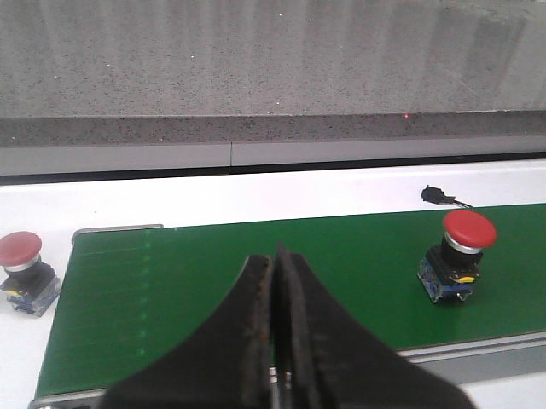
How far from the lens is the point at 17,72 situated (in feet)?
1.850

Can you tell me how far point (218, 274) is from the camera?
35.9 cm

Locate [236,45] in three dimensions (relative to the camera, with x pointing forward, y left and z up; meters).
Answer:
(0.712, 0.063, 0.238)

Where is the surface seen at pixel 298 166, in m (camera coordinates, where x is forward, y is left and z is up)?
(0.607, -0.036, 0.028)

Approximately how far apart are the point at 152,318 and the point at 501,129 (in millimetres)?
547

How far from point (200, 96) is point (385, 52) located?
1.209ft

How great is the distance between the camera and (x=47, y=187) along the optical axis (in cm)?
53.1

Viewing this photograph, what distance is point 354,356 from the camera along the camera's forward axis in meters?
0.068

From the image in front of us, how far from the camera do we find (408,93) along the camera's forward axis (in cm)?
61.3

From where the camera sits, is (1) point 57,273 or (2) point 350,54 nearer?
(1) point 57,273

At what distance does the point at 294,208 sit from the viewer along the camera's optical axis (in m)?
0.538

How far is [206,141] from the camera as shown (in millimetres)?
541

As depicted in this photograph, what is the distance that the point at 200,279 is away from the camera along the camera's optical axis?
35.4cm

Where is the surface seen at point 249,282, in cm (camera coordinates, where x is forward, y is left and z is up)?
(10.0, 0.6, -2.3)

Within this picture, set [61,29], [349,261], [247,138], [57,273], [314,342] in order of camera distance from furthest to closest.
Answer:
[61,29] > [247,138] > [57,273] > [349,261] > [314,342]

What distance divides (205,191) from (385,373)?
50.0cm

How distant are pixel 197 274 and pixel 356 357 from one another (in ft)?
0.995

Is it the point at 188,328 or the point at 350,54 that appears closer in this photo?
the point at 188,328

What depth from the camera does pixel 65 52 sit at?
0.627m

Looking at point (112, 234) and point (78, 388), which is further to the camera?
point (112, 234)

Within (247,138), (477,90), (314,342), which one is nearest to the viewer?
(314,342)

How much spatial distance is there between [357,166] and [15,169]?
0.459 m

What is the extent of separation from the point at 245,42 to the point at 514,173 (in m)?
0.480
